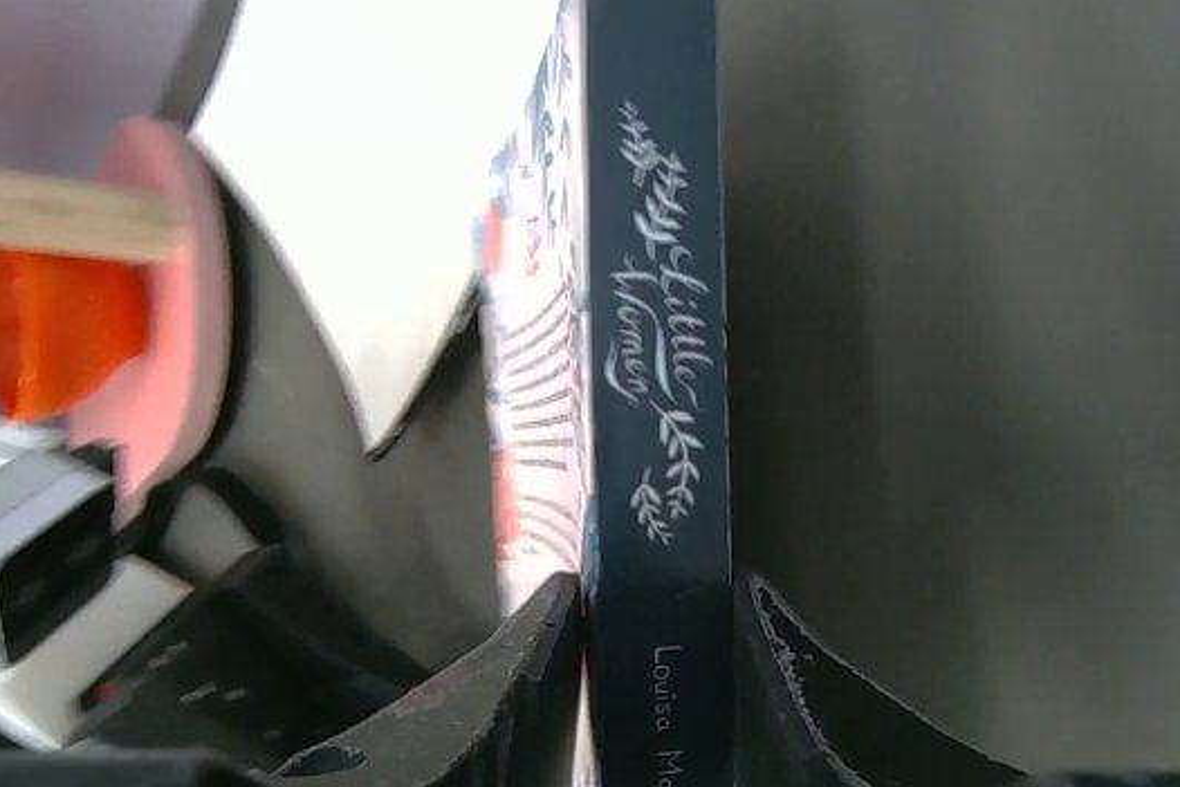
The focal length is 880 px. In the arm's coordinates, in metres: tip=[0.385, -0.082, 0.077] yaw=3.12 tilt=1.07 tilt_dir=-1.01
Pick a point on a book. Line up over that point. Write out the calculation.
Book: pixel (597, 234)
Where the gripper would land: (859, 555)
Offset right in the image: about 0.015 m (as if seen from straight overhead; perspective puts the point's pixel left of the landing spot)
Offset up in the image: about 0.053 m
Image right, in the arm's axes = (cos(yaw), sin(yaw)) = (cos(3.12), sin(3.12)) = (-1.000, 0.022)
Image up, in the arm's axes = (-sin(yaw), cos(yaw)) = (-0.022, -1.000)
Move = offset right * image right + offset up * image up = 0.015 * (-1.000, 0.022) + 0.053 * (-0.022, -1.000) = (-0.016, -0.053) m
Target = tip + move = (0.385, -0.082) + (-0.016, -0.053) = (0.369, -0.135) m
Length of the move = sqrt((-0.016)^2 + (-0.053)^2) = 0.055 m
Lined up to begin with (within 0.02 m)? 0.055 >= 0.02, so no
